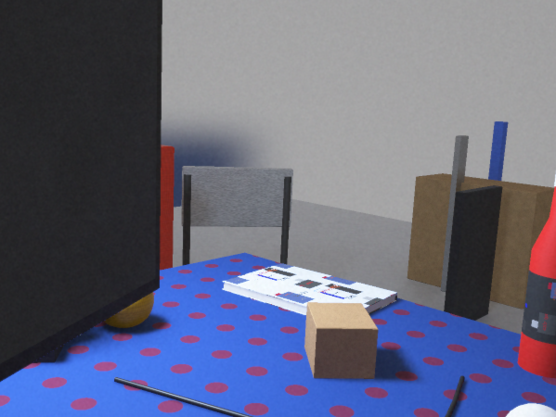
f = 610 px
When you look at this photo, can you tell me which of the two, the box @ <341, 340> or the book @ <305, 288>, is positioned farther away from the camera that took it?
The book.

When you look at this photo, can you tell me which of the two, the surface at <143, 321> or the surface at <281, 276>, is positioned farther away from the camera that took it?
The surface at <281, 276>.

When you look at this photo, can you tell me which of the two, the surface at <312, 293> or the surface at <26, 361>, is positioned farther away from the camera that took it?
The surface at <312, 293>.

